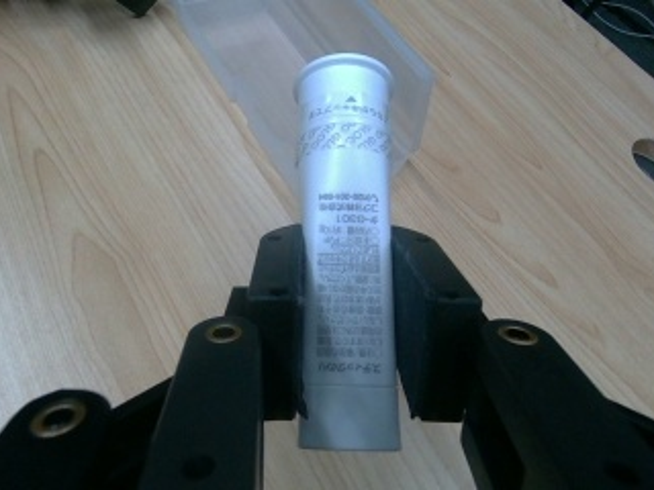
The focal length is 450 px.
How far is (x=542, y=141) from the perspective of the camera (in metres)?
0.331

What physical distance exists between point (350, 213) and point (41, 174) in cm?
20.4

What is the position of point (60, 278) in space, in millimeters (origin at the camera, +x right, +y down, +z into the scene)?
(-127, 16, 203)

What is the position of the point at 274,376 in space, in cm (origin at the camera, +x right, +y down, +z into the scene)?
(-0.9, 2.3, 7.8)

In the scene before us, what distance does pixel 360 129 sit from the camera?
0.356 feet

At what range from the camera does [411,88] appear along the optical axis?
0.212m

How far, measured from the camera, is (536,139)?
33.0 cm

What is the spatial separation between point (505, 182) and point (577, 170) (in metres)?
0.064

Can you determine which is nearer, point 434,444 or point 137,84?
point 434,444

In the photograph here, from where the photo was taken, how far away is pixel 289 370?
7.8 cm

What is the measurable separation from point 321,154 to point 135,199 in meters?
0.162

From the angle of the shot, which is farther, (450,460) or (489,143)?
(489,143)

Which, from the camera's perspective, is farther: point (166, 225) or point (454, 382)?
point (166, 225)

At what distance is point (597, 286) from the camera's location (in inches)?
10.89

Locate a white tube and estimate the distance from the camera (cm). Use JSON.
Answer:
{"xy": [348, 254], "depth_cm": 9.6}

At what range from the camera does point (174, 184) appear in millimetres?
242

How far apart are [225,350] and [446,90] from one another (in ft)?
1.034

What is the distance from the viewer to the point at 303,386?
88 millimetres
